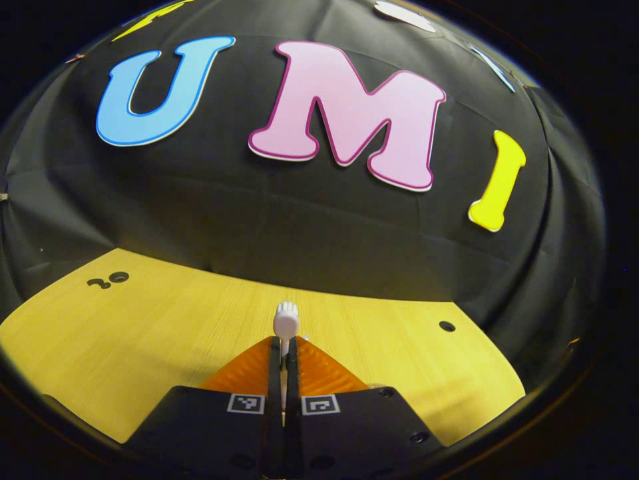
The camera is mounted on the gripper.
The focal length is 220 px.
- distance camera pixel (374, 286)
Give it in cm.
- 51.6 centimetres.
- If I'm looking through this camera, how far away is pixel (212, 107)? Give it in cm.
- 27.6 centimetres.
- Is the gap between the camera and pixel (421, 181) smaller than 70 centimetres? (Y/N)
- Y.
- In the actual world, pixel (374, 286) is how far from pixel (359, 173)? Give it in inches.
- 12.3 inches.
